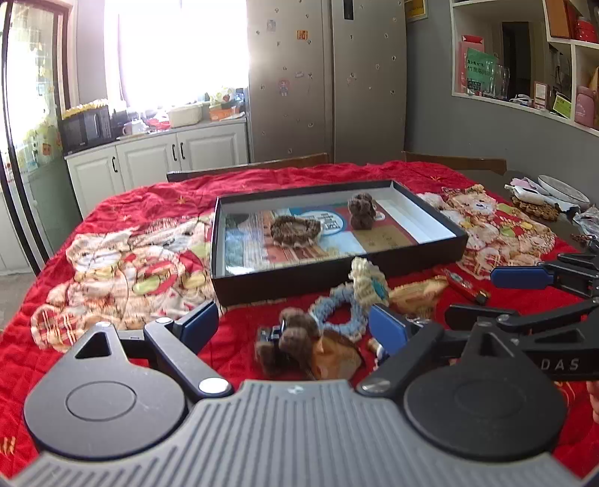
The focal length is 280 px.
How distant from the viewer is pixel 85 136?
55.70 inches

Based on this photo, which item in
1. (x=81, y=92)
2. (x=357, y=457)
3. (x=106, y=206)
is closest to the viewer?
(x=357, y=457)

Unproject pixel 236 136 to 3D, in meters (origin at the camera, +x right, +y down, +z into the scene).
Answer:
(-0.383, -0.650, 1.674)

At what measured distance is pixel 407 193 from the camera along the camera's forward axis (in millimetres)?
453

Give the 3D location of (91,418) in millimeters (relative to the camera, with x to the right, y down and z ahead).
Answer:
(-45, 39, 39)

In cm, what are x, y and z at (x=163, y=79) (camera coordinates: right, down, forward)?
(-103.9, -123.7, 174.5)

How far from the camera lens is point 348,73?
1.290 meters

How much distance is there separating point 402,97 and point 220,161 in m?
1.209

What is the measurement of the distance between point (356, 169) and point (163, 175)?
4.862ft

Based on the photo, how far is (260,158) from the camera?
1.436m

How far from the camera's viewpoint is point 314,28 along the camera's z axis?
3.723 ft

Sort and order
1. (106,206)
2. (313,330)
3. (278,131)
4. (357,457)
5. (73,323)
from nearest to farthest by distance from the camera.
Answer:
(357,457), (313,330), (73,323), (106,206), (278,131)

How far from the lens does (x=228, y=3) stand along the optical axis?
152.5 centimetres

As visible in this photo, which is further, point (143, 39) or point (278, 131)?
point (143, 39)

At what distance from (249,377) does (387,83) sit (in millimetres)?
1613

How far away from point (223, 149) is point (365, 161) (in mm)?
892

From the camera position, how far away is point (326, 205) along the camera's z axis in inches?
18.75

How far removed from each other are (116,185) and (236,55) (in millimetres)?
1303

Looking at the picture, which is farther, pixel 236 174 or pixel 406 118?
pixel 406 118

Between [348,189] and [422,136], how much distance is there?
1264mm

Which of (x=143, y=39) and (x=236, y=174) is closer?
(x=236, y=174)

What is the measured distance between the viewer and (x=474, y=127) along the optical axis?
1.056 metres

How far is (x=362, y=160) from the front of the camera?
5.059 ft
